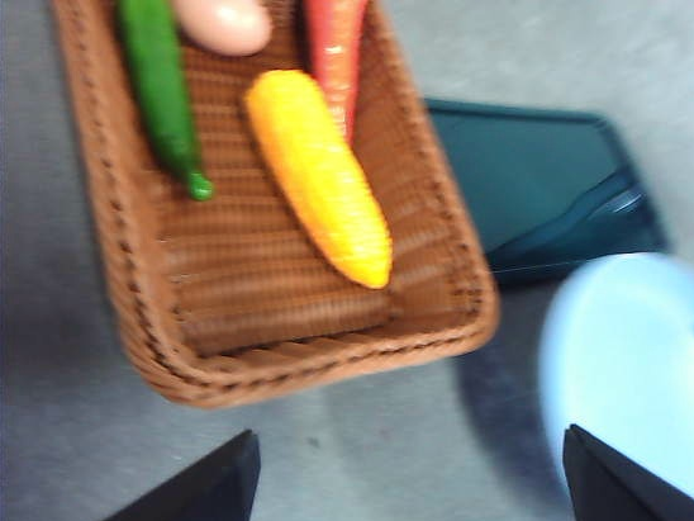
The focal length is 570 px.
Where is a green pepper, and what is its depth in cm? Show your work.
Location: (146, 19)
Edges: (140, 105), (188, 94)
Apparent span = √((188 − 140)² + (105 − 94)²) = 49 px
True span ≈ 2.6 cm
Depth = focal length × true span ÷ apparent span = 570 × 2.6 ÷ 49 = 30.2 cm
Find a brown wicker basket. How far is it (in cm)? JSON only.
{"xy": [236, 316], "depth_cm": 31.2}
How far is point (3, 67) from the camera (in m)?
0.31
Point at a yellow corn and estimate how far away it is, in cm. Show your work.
Location: (309, 157)
Edges: (266, 72), (377, 287)
Apparent span = √((377 − 266)² + (287 − 72)²) = 242 px
True span ≈ 13.8 cm
Depth = focal length × true span ÷ apparent span = 570 × 13.8 ÷ 242 = 32.5 cm
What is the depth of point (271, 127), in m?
0.33
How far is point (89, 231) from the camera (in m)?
0.30
